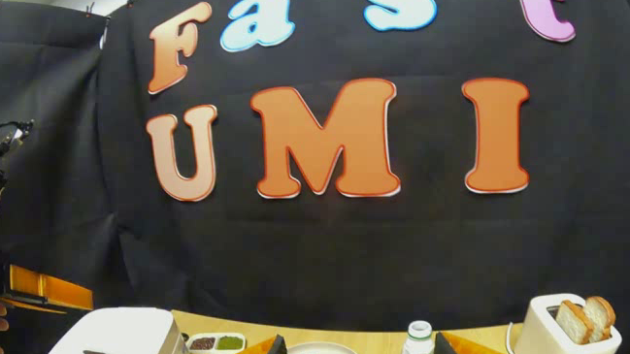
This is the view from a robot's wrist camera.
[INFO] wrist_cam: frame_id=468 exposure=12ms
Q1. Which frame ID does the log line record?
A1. The log line records frame ID 468.

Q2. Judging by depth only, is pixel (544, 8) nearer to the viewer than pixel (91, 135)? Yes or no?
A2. Yes.

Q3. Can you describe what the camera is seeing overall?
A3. A wooden table runs along the bottom of the view, in front of a dark cloth backdrop decorated with large colourful cut-out letters. On the table are a toaster with bread in it, a bottle, a plate, a small dish with dark and green contents, and a rounded white object. Orange and black parts, probably from the gripper, show at the lower edge.

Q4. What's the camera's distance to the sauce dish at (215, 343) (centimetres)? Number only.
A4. 64.3

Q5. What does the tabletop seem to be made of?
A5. Light-coloured wood

